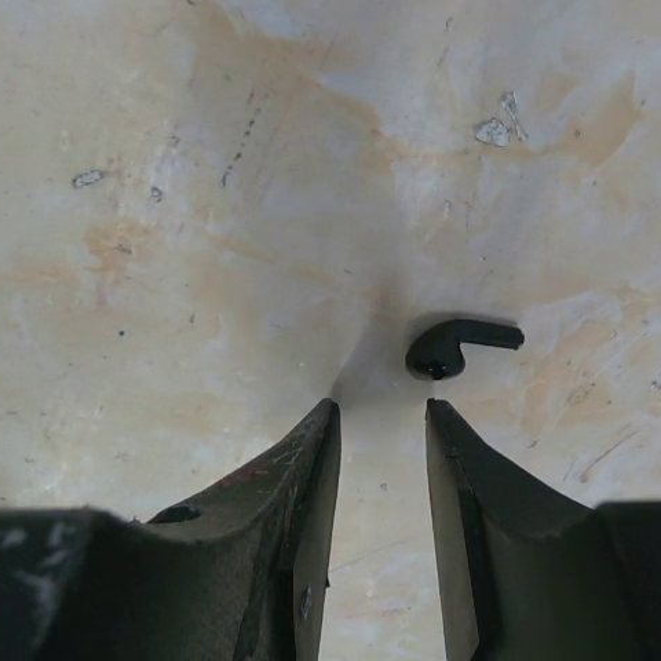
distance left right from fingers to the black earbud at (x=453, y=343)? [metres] 0.018m to the right
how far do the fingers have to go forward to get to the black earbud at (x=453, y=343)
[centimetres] 1.1cm
